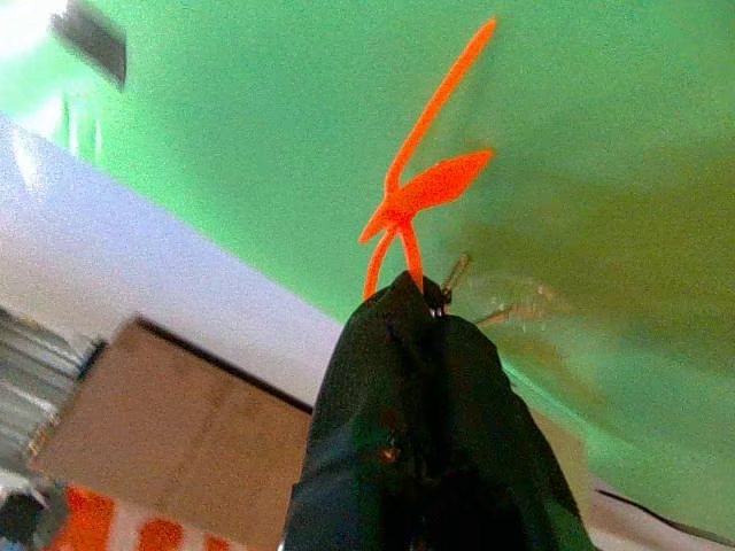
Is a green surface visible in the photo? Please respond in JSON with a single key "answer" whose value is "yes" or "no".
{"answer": "yes"}
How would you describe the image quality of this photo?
Grainy and somewhat blurry
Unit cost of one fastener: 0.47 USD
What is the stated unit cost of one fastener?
0.47 USD
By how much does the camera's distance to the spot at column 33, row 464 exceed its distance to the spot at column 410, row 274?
Just about 14 inches.
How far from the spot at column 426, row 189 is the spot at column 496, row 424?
About 2 inches, straight-line.
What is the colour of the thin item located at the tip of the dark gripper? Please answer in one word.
Orange
